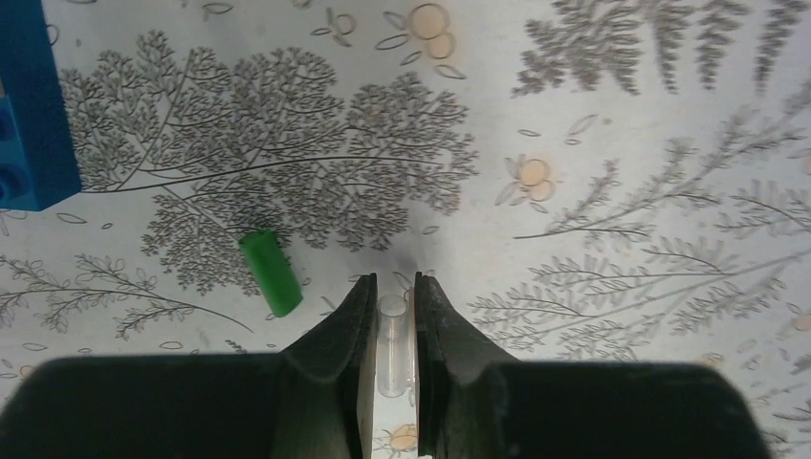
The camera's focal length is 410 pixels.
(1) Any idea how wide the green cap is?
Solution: 1.3 centimeters.
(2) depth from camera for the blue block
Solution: 11.1 centimeters.
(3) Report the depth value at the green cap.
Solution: 14.4 centimeters.
